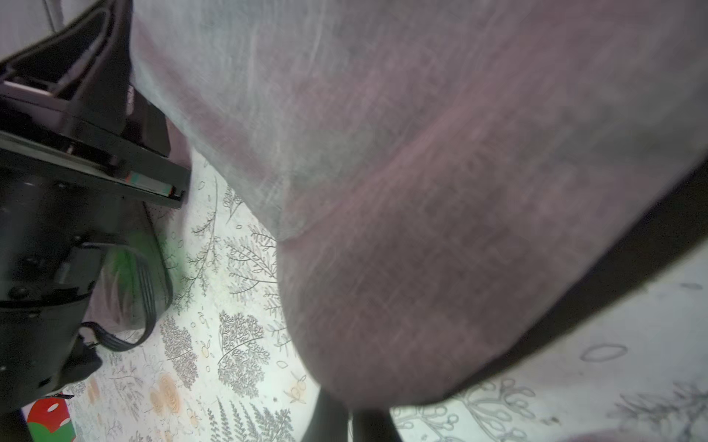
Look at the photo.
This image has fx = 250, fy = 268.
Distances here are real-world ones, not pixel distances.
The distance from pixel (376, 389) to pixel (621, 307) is 7.7 centimetres.
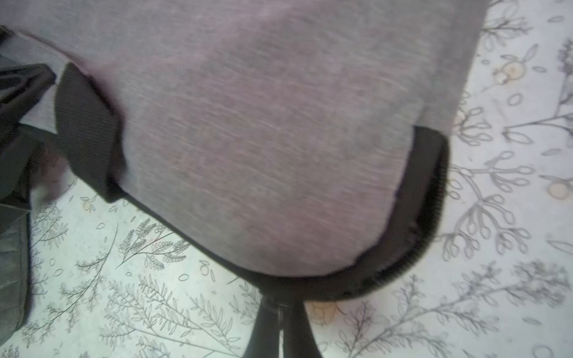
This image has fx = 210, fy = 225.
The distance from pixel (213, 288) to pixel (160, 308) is 4.3 centimetres.
